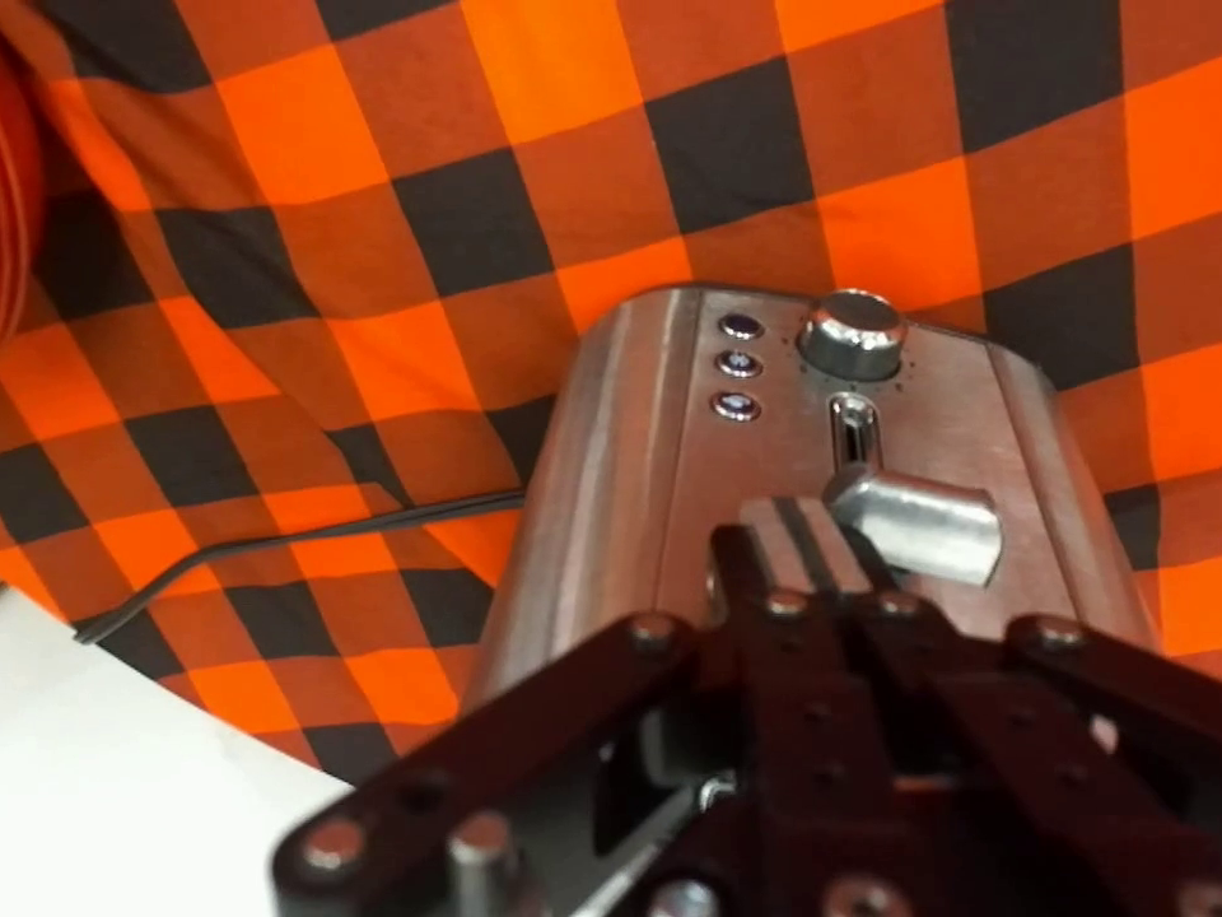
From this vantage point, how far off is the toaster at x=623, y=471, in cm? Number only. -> 20.5
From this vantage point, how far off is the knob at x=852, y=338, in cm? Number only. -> 23.4
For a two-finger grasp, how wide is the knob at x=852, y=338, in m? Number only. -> 0.025
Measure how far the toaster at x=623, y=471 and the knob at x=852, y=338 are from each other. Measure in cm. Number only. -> 7.3
